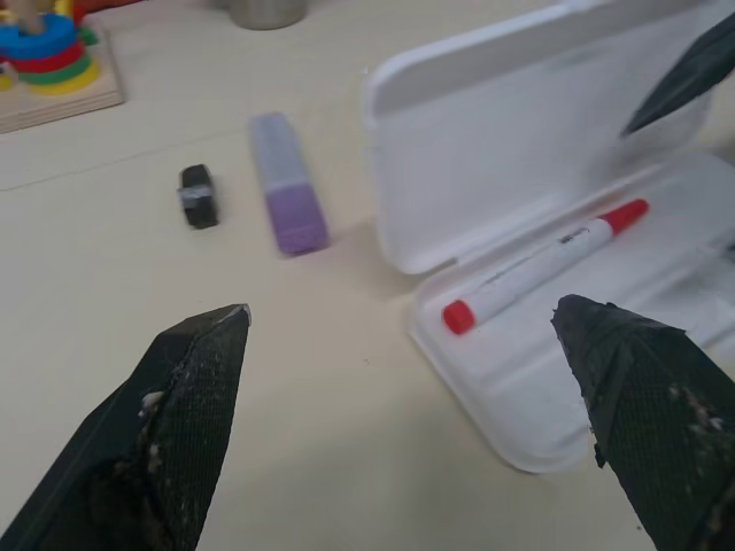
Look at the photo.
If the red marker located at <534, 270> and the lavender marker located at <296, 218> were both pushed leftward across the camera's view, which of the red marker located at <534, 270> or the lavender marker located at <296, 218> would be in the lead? The lavender marker
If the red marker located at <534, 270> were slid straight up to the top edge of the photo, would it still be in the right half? Yes
